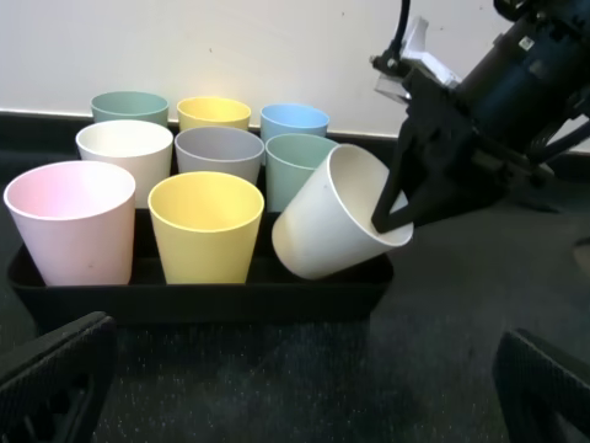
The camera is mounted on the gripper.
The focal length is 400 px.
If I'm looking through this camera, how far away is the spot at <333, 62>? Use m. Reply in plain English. The depth of the spot at <333, 62> is 0.469 m.
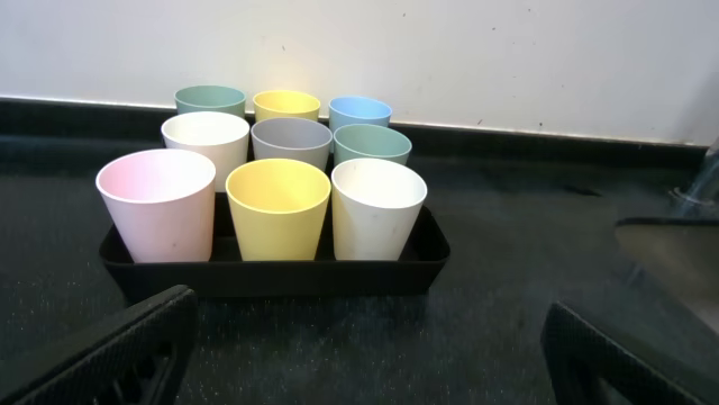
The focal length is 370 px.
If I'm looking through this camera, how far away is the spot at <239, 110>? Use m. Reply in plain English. The depth of the spot at <239, 110> is 0.400 m.
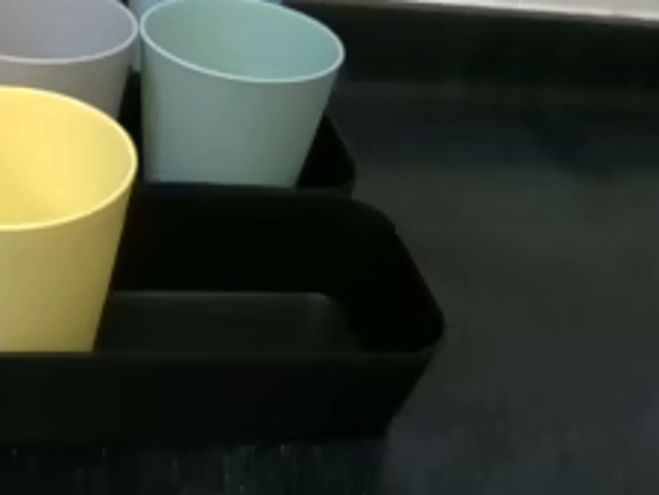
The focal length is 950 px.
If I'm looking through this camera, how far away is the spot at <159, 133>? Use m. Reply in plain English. The depth of the spot at <159, 133> is 0.346 m.
